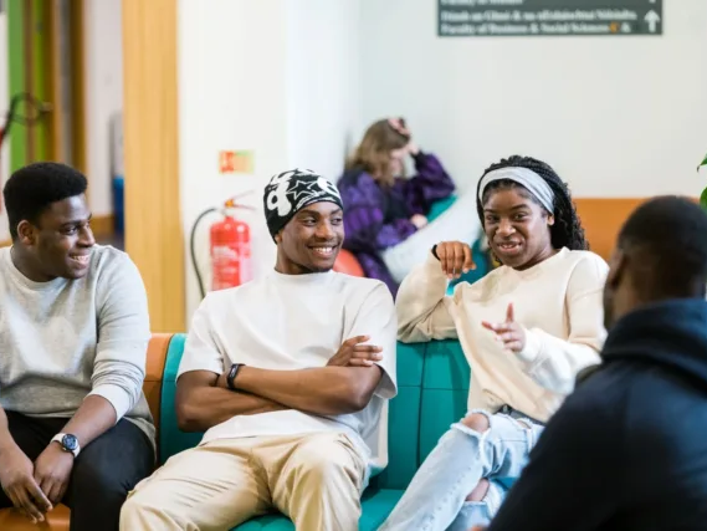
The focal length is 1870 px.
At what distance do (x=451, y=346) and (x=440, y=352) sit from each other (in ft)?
0.11

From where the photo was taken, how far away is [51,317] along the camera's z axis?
4.50m

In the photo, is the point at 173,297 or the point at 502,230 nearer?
the point at 502,230

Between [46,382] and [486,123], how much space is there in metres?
7.07

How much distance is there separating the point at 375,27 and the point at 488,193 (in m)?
6.99

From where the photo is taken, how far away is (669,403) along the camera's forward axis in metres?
2.07

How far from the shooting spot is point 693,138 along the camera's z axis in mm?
11009

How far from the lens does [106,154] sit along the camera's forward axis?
16642 mm

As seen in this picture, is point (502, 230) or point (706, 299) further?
point (502, 230)

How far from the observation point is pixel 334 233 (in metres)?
4.71

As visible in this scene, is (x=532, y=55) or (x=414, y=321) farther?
(x=532, y=55)

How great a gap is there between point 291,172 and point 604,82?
6.55 metres

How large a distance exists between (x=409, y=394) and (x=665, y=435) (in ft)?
8.66

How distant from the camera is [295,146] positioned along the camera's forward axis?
27.8 feet

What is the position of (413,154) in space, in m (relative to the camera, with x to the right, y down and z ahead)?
(0.34, -0.64, 10.74)

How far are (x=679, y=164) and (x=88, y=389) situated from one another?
7.09 m

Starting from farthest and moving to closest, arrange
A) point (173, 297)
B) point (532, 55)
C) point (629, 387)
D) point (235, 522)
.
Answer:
point (532, 55)
point (173, 297)
point (235, 522)
point (629, 387)

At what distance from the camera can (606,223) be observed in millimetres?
9979

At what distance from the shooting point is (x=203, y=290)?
8471 millimetres

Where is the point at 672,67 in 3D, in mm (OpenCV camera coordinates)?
(1880, -1163, 11015)

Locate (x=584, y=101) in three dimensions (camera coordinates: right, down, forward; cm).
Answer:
(138, -98, 1115)

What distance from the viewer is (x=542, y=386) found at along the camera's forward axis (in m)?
4.06

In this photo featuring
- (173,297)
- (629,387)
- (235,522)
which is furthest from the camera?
(173,297)
